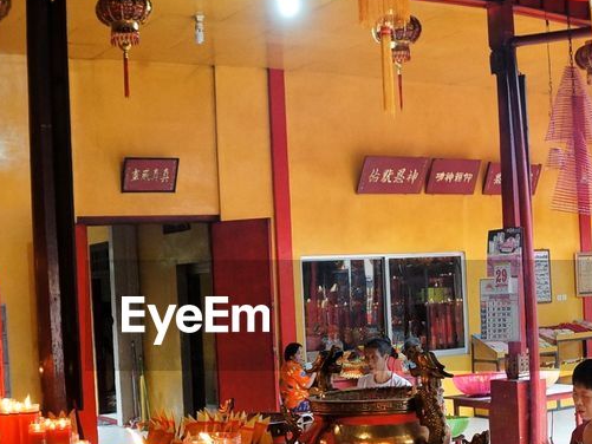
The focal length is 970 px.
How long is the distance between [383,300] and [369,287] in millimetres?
196

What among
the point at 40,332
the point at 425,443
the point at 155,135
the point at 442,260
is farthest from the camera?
the point at 442,260

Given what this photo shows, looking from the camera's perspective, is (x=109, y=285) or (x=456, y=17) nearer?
(x=456, y=17)

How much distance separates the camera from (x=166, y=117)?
7.79 meters

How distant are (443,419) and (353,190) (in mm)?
6891

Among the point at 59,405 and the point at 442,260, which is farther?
the point at 442,260

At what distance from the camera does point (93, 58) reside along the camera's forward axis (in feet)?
24.7

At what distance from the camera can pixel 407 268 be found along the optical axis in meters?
8.92

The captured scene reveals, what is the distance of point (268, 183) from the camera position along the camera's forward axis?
322 inches

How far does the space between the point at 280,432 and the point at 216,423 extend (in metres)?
0.18

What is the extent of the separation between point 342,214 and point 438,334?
1.60 meters

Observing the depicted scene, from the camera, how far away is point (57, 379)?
2.70 meters

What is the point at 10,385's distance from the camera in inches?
286

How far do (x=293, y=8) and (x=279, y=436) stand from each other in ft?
14.2

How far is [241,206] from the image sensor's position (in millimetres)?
8023

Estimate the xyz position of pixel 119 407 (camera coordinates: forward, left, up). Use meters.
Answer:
(9.07, 1.67, -1.77)

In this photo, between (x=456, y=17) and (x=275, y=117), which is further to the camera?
(x=275, y=117)

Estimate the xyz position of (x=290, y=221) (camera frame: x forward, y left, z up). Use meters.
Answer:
(8.16, 0.05, 0.00)

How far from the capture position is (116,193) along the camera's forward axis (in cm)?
755

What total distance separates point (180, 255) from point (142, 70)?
1765 mm

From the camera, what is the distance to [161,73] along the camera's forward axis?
7.82 m

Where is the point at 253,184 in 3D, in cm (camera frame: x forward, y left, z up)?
(810, 35, 30)

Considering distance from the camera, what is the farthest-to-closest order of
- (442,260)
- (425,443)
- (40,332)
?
(442,260)
(40,332)
(425,443)
